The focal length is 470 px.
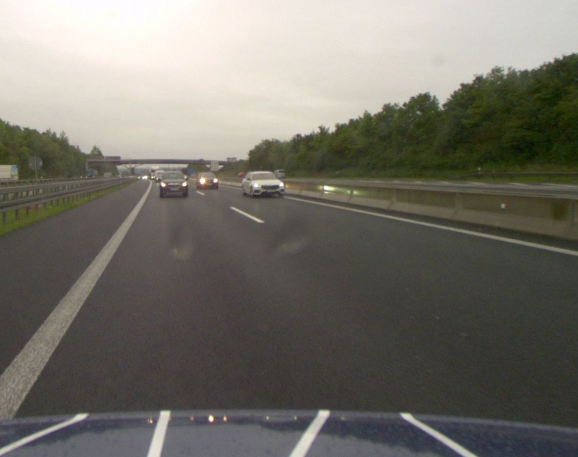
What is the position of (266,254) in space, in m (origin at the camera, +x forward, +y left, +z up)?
(9.48, 0.57, -0.49)

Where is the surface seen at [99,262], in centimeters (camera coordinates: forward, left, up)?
(830, 357, -66)

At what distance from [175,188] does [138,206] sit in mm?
7643

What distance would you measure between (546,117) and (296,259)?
172ft

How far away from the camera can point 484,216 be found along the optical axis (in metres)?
13.1

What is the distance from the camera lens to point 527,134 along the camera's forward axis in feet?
182

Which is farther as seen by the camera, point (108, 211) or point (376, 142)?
point (376, 142)

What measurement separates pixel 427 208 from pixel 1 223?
13.9m

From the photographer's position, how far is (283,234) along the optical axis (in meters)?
12.2

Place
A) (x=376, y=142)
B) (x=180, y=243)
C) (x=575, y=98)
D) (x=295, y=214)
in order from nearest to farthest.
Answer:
1. (x=180, y=243)
2. (x=295, y=214)
3. (x=575, y=98)
4. (x=376, y=142)

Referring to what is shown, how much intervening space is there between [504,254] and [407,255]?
1.63 m

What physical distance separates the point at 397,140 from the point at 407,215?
63.1 metres

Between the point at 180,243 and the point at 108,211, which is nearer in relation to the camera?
the point at 180,243

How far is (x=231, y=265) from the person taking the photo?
850 cm

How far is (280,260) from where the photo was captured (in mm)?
8916

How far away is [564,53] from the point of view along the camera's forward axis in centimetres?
5520

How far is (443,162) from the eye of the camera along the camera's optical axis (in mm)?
66942

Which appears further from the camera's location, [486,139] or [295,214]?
[486,139]

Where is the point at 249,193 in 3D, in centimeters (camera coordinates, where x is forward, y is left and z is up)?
(2770, 259, 205)

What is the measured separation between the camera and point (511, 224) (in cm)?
1220

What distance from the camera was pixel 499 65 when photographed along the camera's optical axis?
63.5 metres

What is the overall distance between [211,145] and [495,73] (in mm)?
38715

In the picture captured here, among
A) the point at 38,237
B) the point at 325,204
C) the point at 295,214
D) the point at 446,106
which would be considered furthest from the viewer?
the point at 446,106
